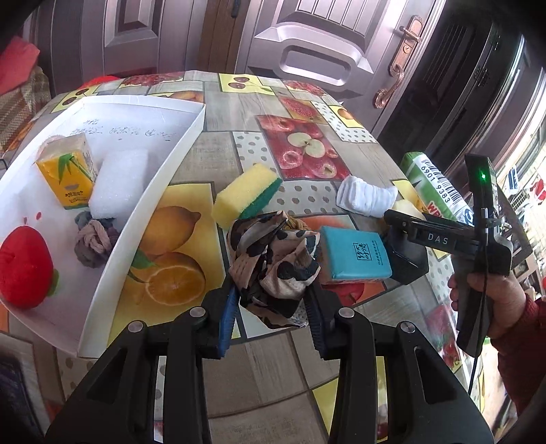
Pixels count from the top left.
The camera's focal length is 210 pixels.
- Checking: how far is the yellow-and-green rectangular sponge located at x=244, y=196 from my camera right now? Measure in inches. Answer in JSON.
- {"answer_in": 6.5}
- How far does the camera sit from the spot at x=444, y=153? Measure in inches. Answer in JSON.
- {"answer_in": 45.0}
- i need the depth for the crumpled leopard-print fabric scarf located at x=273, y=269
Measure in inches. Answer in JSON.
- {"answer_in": 3.8}
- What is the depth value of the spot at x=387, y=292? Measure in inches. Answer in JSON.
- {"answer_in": 7.8}
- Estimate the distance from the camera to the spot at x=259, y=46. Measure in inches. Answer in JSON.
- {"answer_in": 21.2}
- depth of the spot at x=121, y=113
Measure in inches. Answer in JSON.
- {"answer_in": 9.3}
